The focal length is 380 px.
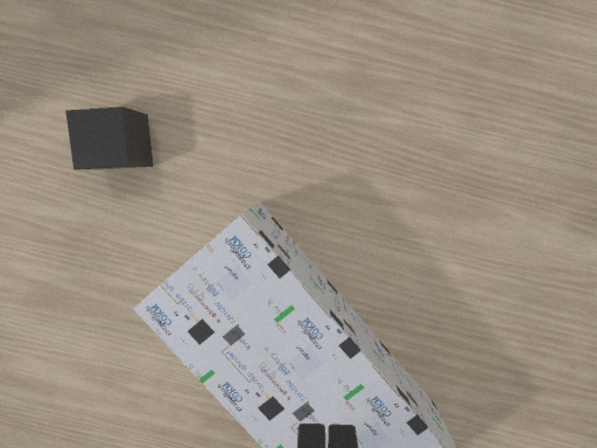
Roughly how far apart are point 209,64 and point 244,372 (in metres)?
0.204

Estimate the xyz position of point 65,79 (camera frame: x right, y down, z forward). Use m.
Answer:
(-0.165, -0.102, 0.272)

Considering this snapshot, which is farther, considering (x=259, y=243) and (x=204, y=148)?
(x=204, y=148)

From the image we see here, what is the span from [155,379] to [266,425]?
0.122m

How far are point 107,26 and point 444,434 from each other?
1.161 ft

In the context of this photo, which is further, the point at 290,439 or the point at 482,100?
the point at 482,100

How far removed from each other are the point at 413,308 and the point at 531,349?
0.093m

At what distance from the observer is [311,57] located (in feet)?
0.861

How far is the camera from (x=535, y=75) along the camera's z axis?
25.8 cm

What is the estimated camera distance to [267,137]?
27.2cm

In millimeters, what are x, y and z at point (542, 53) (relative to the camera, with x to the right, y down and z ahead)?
(163, -114, 256)

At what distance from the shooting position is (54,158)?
28.1cm

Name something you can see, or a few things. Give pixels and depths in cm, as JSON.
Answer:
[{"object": "block", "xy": [109, 138], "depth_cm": 24.0}, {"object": "box", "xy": [286, 343], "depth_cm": 21.8}]

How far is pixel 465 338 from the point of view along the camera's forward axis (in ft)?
0.942

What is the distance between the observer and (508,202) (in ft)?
0.889

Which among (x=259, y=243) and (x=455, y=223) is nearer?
(x=259, y=243)

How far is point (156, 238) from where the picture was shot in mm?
286

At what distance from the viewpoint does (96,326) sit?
0.299 metres
